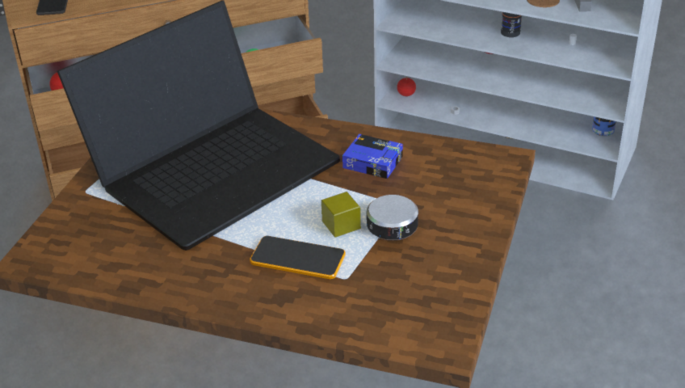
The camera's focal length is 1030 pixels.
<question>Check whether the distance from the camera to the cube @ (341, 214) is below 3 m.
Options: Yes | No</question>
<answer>Yes</answer>
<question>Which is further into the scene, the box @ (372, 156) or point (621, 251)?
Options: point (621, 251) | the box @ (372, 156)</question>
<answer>point (621, 251)</answer>
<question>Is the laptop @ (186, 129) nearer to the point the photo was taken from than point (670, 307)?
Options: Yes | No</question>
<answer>Yes</answer>
